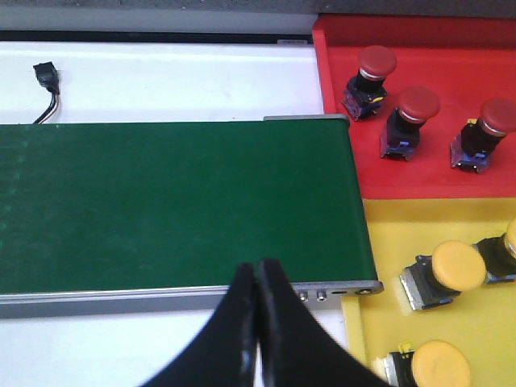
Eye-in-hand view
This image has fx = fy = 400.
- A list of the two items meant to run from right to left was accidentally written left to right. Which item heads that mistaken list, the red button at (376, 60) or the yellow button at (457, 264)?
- the red button
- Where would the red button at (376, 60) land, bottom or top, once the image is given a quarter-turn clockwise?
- bottom
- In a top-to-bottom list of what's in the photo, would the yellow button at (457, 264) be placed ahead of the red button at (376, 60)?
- no
